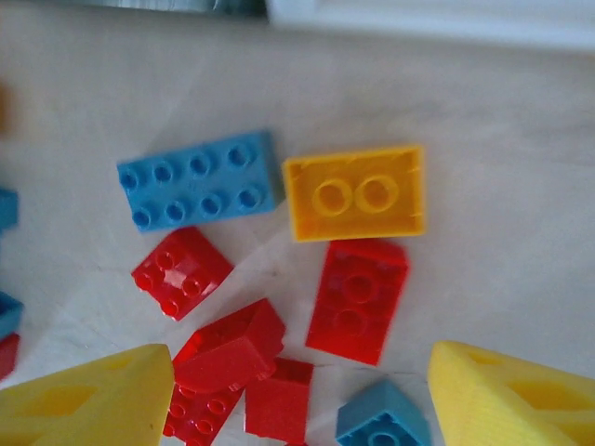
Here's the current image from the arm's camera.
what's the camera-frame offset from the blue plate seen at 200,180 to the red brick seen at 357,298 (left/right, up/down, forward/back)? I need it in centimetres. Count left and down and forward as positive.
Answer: [-6.2, 4.6, -0.1]
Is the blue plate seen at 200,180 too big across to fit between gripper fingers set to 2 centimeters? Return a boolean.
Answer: True
